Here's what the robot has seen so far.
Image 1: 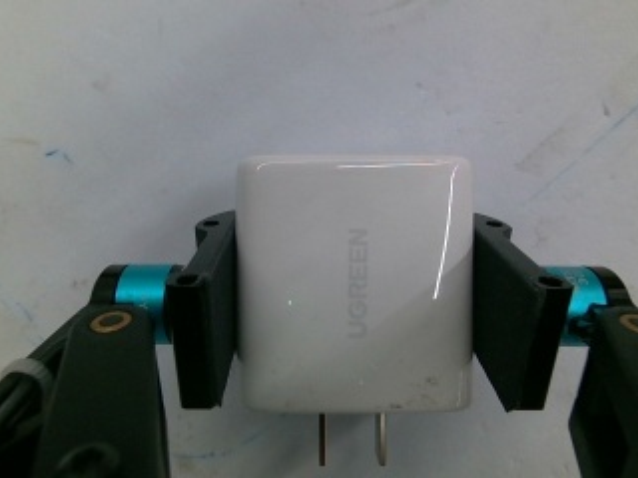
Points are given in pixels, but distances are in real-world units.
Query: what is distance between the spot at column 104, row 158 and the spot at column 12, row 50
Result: Approximately 0.039 meters.
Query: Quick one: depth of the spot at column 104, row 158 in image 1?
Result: Approximately 0.114 meters.
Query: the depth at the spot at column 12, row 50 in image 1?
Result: Approximately 0.115 meters.
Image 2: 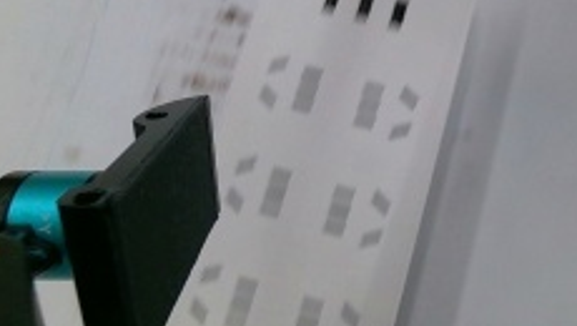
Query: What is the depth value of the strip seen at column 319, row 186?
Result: Approximately 0.209 meters.
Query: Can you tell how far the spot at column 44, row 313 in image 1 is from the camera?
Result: Approximately 0.113 meters.
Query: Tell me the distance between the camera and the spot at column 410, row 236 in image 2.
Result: Approximately 0.200 meters.
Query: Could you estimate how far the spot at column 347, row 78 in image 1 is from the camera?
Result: Approximately 0.117 meters.
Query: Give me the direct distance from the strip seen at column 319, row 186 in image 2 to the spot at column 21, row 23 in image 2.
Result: Approximately 0.173 meters.
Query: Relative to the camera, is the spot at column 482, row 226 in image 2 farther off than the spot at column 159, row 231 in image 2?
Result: Yes.
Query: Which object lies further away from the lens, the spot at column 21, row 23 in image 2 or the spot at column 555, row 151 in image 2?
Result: The spot at column 21, row 23 in image 2.
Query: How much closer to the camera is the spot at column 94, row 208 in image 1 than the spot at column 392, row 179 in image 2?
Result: 0.090 meters.
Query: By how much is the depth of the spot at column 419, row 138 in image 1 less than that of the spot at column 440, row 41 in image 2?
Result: 0.093 meters.
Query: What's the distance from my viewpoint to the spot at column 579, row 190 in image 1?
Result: Approximately 0.116 meters.
